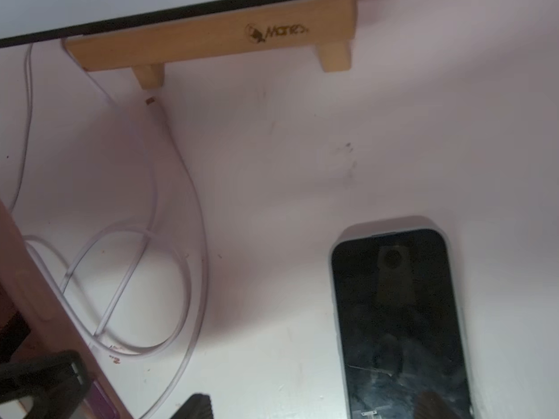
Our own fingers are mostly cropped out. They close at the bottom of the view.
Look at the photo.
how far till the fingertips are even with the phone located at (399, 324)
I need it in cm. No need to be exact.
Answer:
About 8 centimetres along the axis.
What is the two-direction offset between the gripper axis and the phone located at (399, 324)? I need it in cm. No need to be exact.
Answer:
Go 5 centimetres to the right and 4 centimetres down.
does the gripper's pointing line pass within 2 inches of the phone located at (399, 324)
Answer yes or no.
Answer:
no
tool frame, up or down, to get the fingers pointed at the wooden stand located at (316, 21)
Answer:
Go up.
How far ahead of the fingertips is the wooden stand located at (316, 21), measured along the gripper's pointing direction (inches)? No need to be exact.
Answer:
5 inches along the approach axis.
